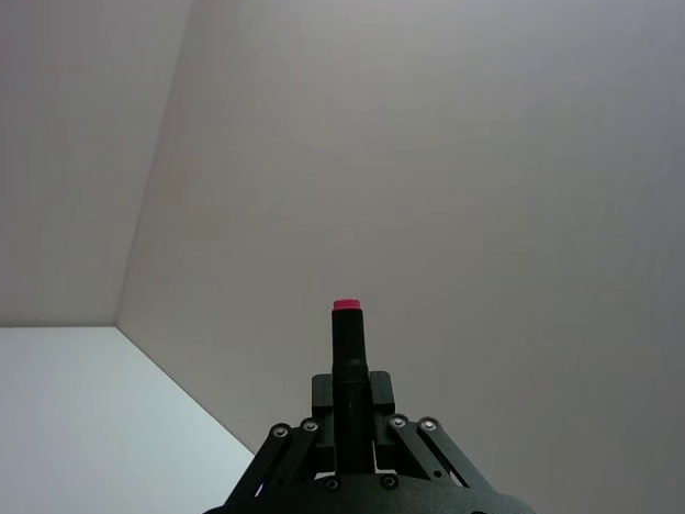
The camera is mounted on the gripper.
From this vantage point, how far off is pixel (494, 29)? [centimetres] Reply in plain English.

Pixel (494, 29) sits 38.8cm from the camera.

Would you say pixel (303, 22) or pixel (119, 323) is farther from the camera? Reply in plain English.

From the camera's viewpoint, the farther of pixel (303, 22) and pixel (119, 323) is pixel (119, 323).

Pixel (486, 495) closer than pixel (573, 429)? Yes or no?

Yes.

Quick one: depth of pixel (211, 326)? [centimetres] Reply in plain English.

Pixel (211, 326) has a depth from the camera of 62.3cm.

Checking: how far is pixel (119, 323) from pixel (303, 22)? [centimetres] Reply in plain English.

As the crow flies, pixel (119, 323) to pixel (303, 22) is 62.0cm.

